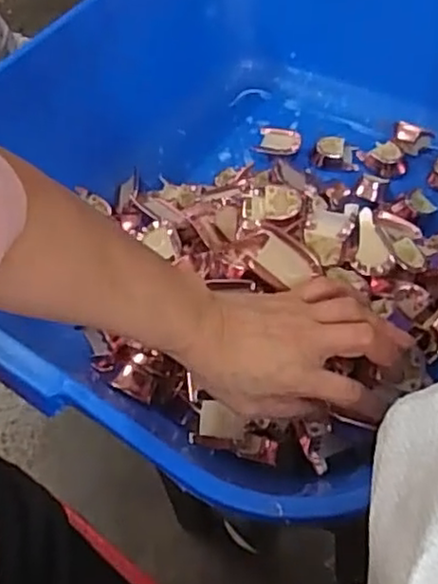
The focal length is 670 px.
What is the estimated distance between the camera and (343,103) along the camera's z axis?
0.801 m

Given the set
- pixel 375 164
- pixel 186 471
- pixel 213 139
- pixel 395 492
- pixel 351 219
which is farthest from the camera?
pixel 213 139

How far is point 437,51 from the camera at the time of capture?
2.484 ft

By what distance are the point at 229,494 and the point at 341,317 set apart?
0.123 metres

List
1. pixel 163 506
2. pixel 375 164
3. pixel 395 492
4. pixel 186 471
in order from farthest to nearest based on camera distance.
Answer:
pixel 163 506 → pixel 375 164 → pixel 186 471 → pixel 395 492

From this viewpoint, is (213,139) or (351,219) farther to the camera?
(213,139)

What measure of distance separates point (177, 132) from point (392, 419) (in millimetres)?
550

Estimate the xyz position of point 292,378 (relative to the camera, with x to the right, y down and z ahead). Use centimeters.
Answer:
(4.4, 5.1, 41.2)

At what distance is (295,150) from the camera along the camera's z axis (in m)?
0.745

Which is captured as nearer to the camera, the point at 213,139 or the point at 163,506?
the point at 213,139

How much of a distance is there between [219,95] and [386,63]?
0.208 meters

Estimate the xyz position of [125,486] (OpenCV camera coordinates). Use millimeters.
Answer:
(-135, 280, 1015)

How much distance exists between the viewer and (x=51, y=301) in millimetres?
350

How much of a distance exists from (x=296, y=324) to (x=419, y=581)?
18.0 cm

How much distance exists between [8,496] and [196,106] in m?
0.554

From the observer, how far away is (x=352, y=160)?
750 millimetres

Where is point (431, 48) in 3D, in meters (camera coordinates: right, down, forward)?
(0.248, -0.284, 0.759)

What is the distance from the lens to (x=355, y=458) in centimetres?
45.9

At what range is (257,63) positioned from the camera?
0.837 metres

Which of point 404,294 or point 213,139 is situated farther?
point 213,139

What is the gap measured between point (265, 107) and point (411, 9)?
206 millimetres

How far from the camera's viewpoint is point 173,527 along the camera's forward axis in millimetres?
998

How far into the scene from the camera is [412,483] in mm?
316
